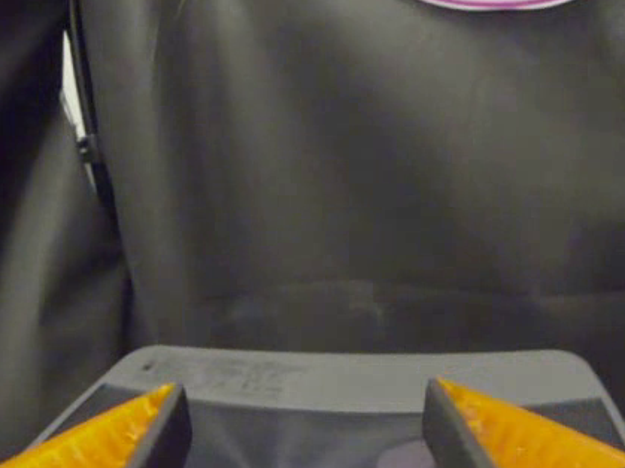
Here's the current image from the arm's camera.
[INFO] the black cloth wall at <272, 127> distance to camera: 382 mm
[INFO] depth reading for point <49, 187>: 361 mm
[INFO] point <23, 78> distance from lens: 328 mm
